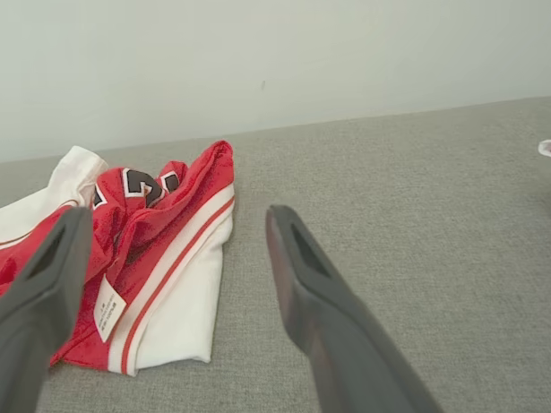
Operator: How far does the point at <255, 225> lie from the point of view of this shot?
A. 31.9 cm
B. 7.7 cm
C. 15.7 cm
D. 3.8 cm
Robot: A.
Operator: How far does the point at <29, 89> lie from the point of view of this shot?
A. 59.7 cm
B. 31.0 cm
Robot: A.
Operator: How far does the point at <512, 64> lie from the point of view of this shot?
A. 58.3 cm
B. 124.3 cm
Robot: A.
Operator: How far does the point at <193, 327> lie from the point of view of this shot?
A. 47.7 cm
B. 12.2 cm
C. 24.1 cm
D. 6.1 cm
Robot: C.
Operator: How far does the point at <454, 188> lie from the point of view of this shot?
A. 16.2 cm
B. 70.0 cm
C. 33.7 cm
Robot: C.
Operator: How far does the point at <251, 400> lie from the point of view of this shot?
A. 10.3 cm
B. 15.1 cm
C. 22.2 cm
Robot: C.
